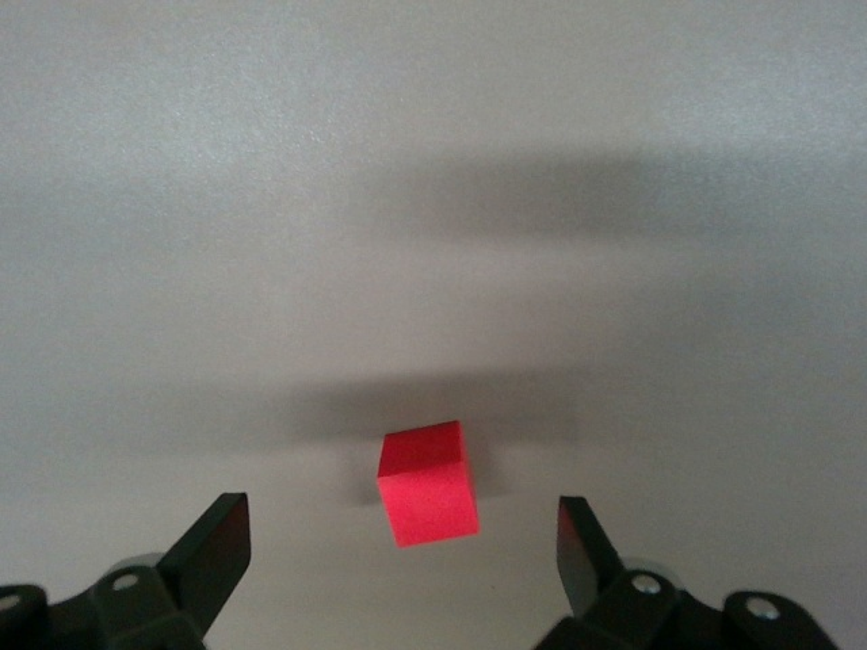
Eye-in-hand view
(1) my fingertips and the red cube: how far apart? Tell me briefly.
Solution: My estimate: 0.029 meters.
